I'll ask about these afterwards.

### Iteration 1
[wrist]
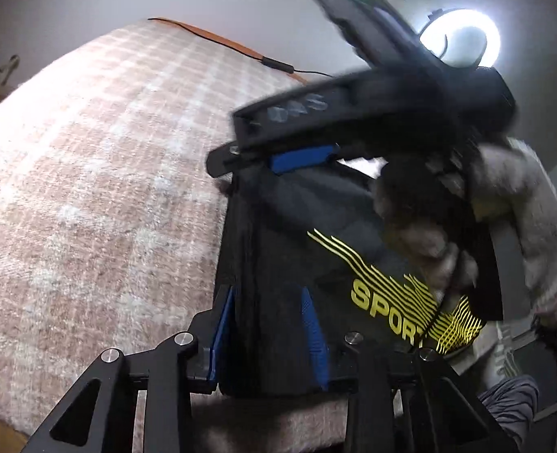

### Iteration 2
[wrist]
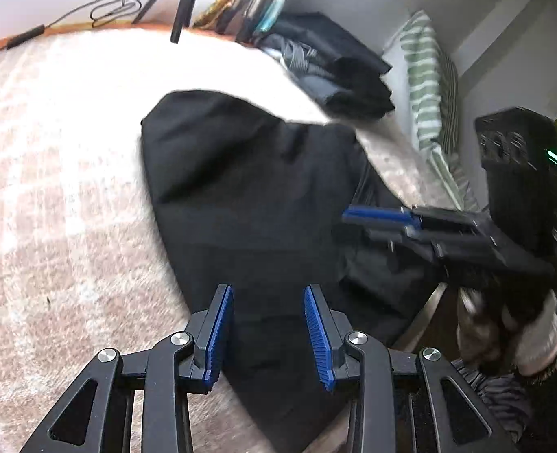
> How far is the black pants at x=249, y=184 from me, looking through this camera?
Around 182 mm.
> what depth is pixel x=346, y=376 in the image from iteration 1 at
Around 66 mm.
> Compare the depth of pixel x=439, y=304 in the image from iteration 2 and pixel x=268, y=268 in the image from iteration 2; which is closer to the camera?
Pixel x=268, y=268 in the image from iteration 2.
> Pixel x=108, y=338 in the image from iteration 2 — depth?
Around 97 mm.
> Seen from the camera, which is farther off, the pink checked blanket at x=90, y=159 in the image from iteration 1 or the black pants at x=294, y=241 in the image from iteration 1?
The black pants.
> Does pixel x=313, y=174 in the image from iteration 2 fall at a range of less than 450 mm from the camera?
Yes.
